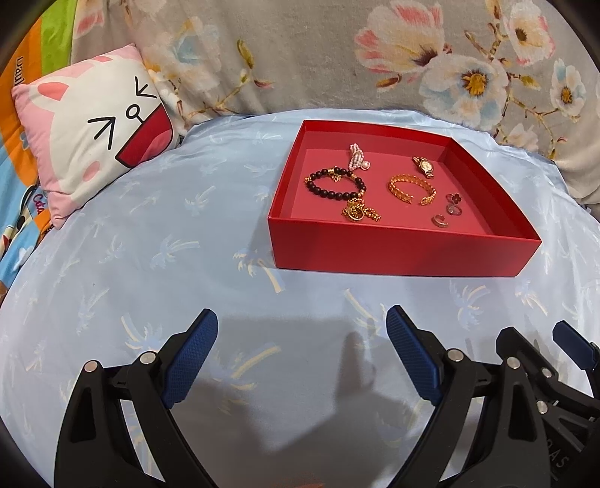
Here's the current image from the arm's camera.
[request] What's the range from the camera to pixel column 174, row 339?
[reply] roughly 7.6 centimetres
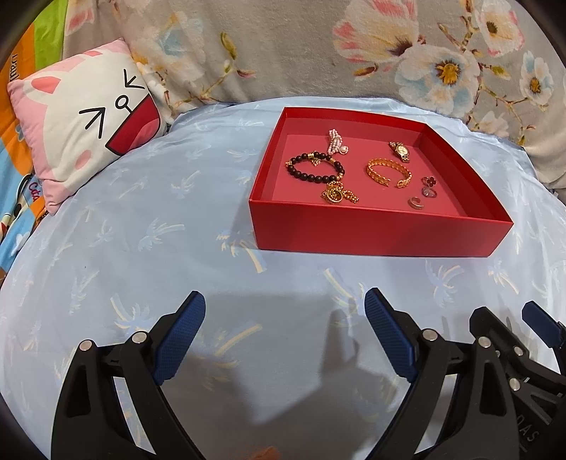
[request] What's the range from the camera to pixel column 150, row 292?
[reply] roughly 14.4 centimetres
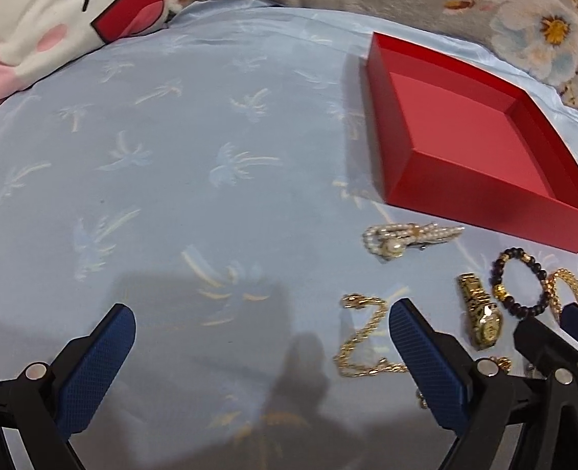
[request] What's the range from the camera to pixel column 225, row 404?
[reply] roughly 12.3 centimetres
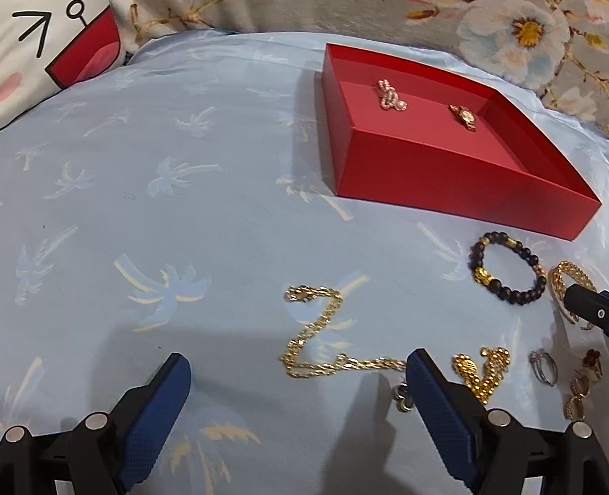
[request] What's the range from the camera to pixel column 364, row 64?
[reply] roughly 34.2 centimetres
